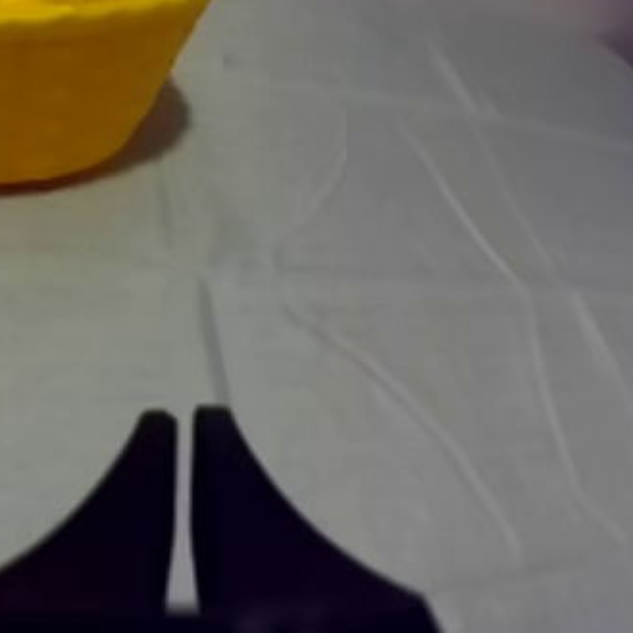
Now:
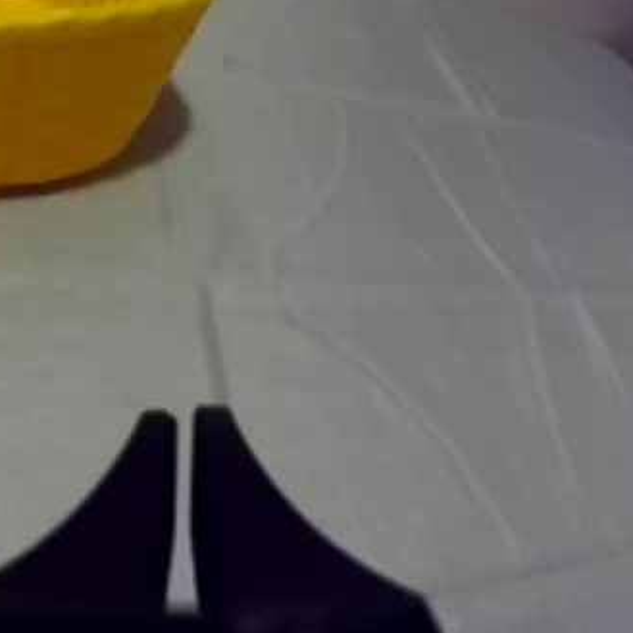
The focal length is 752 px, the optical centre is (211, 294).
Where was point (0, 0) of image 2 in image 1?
out of view
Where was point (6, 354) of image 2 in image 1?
[6, 352]
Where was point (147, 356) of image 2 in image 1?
[146, 354]
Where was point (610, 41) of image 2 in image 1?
[610, 40]
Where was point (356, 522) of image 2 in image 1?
[357, 520]
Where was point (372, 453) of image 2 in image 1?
[372, 450]
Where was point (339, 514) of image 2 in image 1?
[340, 512]
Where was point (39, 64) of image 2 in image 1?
[39, 61]
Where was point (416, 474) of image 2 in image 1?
[417, 471]
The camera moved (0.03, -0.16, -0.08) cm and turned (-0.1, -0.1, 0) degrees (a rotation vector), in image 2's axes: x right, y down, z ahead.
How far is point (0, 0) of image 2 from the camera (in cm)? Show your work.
Same point in image 1: out of view, so can't triangulate
Depth by eye ≈ 44.7 cm
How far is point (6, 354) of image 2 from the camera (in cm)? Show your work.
Same point in image 1: (6, 352)
Lens distortion: too large to triangulate
Depth by eye ≈ 29.7 cm
